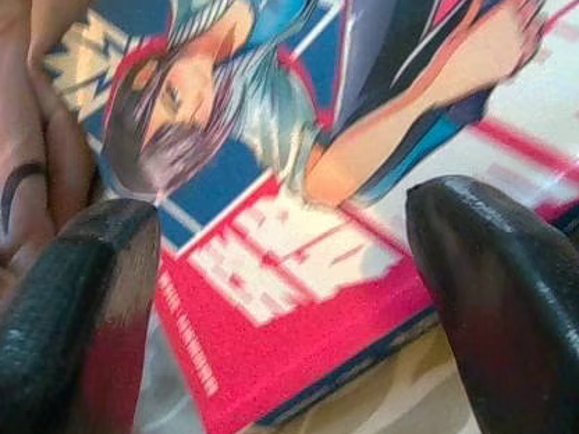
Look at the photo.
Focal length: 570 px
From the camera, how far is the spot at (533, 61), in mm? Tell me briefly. The depth of the spot at (533, 61) is 123 mm.
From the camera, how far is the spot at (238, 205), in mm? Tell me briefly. The depth of the spot at (238, 205) is 183 mm.
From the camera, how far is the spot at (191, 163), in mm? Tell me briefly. The depth of the spot at (191, 163) is 202 mm.
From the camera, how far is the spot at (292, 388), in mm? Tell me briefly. The depth of the spot at (292, 388) is 156 mm.
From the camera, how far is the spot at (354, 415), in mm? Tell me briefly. The depth of the spot at (354, 415) is 153 mm.
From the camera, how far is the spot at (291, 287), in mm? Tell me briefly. The depth of the spot at (291, 287) is 163 mm.
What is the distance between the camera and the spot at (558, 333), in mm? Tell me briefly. The distance from the camera to the spot at (558, 333) is 61 mm.
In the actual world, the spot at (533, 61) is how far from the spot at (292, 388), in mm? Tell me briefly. Straight-line distance, the spot at (533, 61) to the spot at (292, 388): 104 mm.
